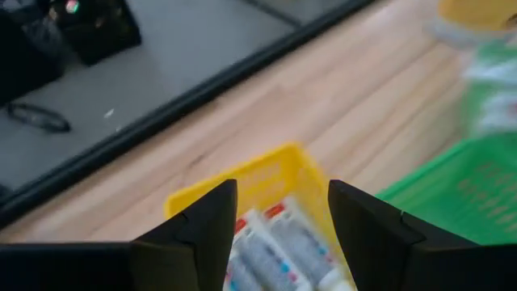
Are my finger tips less than 20 centimetres off from the yellow bin at (266, 175)? (yes/no) Yes
